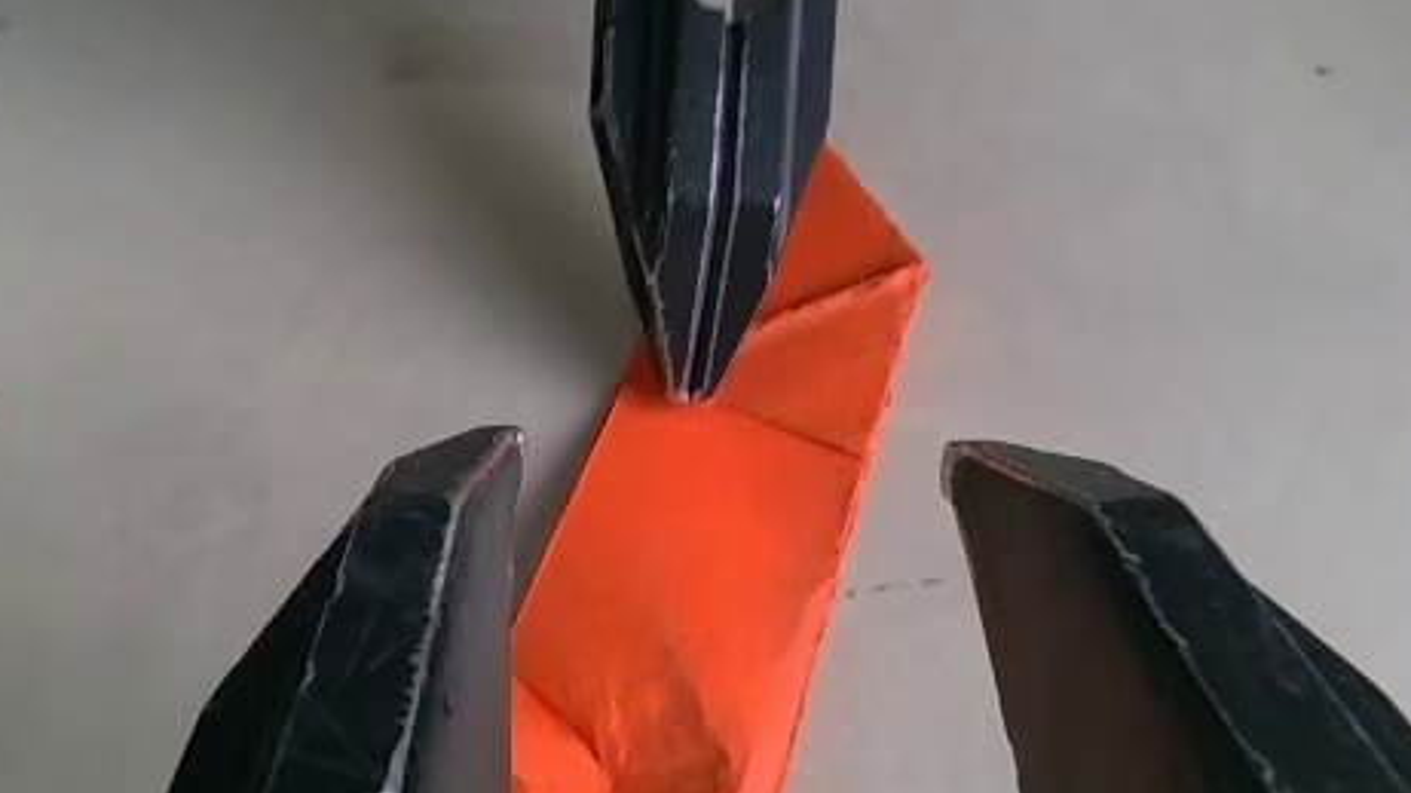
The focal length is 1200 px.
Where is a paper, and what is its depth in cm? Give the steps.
Position in the image: (681, 601)
Opposite edges: (551, 546), (826, 620)
Apparent span = √((826 - 551)² + (620 - 546)²) = 285 px
Physical span ≈ 3.6 cm
Depth = focal length · physical span / apparent span = 1200 · 3.6 / 285 = 15.2 cm
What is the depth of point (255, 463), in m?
0.154
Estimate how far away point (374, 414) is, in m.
0.161
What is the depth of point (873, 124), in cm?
20.7
